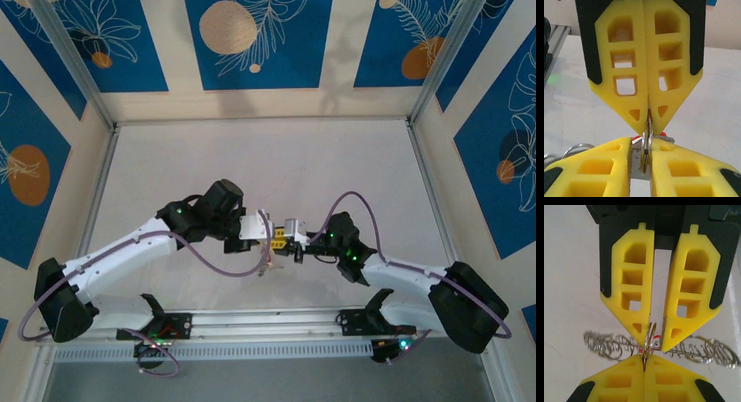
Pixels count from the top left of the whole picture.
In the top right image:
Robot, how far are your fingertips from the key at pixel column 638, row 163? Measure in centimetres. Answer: 0.9 centimetres
